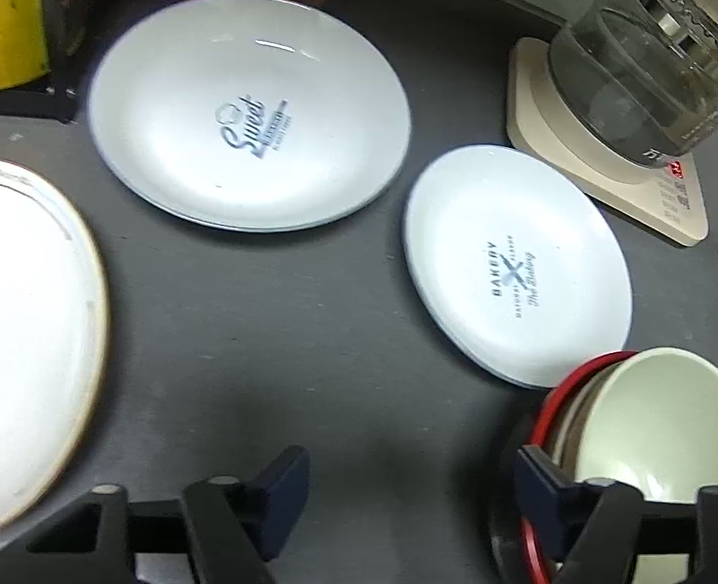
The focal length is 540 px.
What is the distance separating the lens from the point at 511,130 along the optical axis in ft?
1.276

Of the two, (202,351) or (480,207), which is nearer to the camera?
(202,351)

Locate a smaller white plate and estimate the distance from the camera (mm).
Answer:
[516, 268], 345 mm

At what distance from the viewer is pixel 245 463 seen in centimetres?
25.2

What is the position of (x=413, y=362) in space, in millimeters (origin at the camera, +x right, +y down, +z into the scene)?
(31, 40, 302)

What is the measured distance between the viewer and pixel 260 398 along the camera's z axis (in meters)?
0.267

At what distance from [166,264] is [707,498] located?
27.0cm

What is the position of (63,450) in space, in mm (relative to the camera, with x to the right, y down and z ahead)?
(-128, 65, 196)

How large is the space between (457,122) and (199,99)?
194mm

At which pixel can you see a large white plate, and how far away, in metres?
(247, 110), 0.332 metres

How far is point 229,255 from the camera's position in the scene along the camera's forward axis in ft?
0.965

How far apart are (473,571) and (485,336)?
0.138m

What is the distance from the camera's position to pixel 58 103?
27.8 centimetres

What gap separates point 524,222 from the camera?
14.23 inches

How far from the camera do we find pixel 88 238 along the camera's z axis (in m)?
0.237

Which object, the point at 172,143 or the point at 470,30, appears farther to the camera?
the point at 470,30

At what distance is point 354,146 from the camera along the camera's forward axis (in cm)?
33.2

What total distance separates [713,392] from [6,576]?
0.988ft
